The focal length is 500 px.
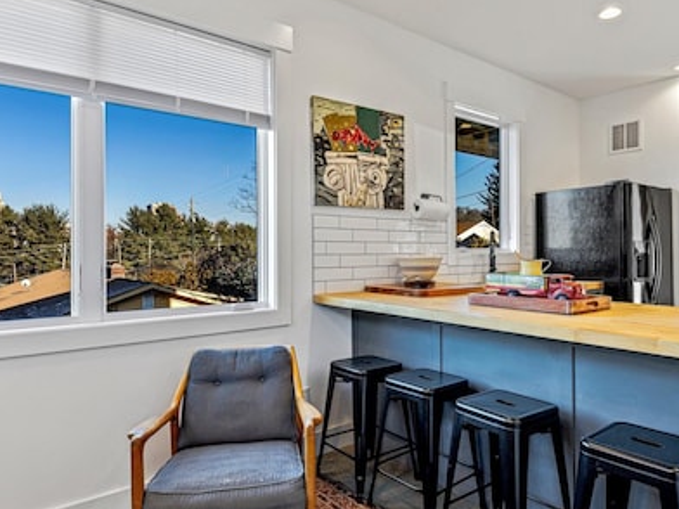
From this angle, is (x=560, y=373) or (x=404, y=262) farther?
(x=404, y=262)

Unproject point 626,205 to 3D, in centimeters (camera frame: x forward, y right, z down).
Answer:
(380, 228, -39)

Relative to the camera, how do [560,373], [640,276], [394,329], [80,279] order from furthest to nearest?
[640,276] > [394,329] > [80,279] > [560,373]

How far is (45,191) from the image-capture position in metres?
2.32

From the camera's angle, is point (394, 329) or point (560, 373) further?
point (394, 329)

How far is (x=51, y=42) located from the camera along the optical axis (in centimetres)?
228

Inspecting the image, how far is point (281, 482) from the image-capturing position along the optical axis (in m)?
1.80

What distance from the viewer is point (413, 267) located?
3.18 m

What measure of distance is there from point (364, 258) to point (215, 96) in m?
1.33

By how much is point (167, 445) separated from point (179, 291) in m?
0.77

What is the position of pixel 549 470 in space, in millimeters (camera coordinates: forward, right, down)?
(2059, 904, 924)

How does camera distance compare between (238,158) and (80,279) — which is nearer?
(80,279)

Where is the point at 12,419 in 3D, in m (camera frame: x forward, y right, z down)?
(2.16, -1.34, 0.69)

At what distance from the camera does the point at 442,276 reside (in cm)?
372

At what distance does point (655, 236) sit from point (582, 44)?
1.69 metres

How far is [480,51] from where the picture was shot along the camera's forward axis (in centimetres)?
386

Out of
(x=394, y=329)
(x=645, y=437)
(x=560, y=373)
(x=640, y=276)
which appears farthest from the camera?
(x=640, y=276)

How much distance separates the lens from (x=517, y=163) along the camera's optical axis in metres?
4.34

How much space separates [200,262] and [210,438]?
37.7 inches

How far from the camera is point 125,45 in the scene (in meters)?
2.47

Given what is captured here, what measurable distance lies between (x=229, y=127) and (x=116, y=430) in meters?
1.65

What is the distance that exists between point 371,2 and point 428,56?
67 cm

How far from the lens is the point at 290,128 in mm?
2939
